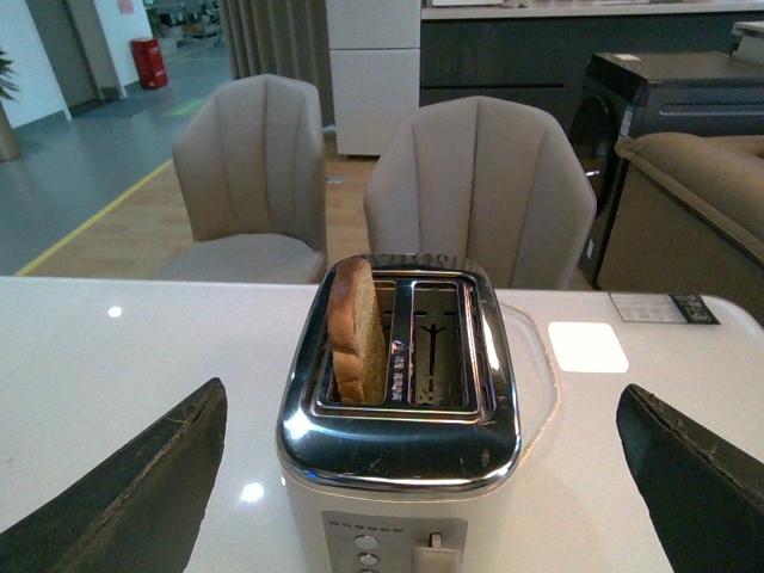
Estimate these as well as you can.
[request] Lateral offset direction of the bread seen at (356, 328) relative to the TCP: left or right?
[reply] left
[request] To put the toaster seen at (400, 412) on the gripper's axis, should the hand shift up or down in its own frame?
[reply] down
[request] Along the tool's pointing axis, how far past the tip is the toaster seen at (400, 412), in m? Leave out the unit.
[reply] 0.140
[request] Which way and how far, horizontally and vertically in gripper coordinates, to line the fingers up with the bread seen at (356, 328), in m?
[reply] left by 0.026, then down by 0.117
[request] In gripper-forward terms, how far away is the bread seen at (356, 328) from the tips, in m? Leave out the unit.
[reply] 0.197
